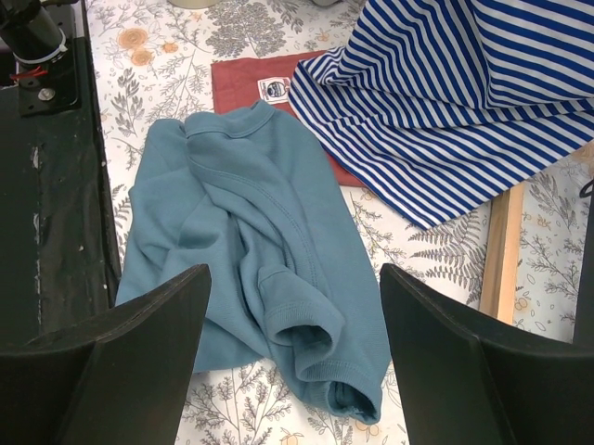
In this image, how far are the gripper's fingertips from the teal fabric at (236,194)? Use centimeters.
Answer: Measured from the fingertips, the teal fabric is 21.3 cm away.
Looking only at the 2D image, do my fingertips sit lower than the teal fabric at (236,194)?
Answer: Yes.
